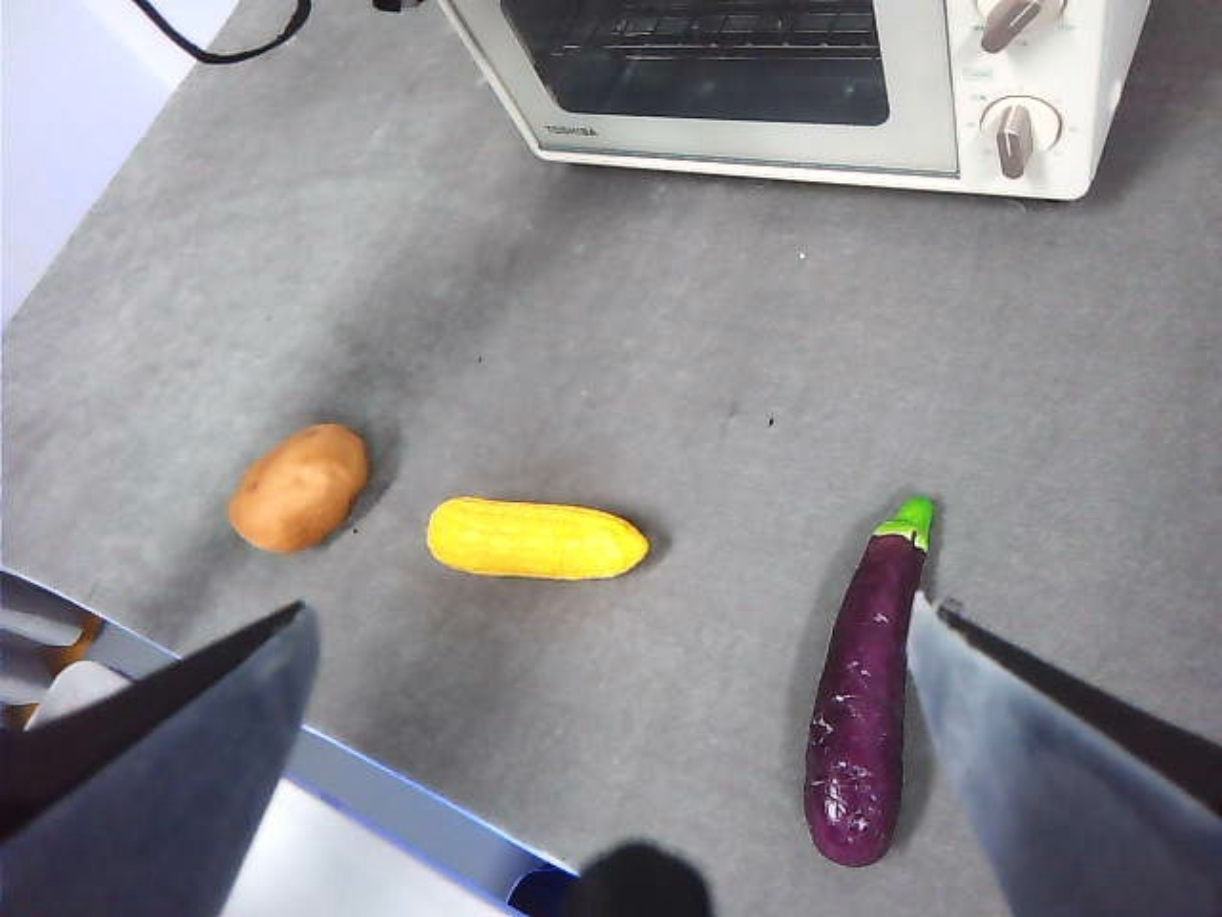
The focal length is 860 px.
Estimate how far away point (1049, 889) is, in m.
0.10
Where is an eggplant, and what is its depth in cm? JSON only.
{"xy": [854, 749], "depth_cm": 36.0}
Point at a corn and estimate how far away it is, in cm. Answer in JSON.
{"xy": [482, 535], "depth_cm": 47.3}
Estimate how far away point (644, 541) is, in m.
0.46
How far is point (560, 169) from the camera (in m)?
0.64
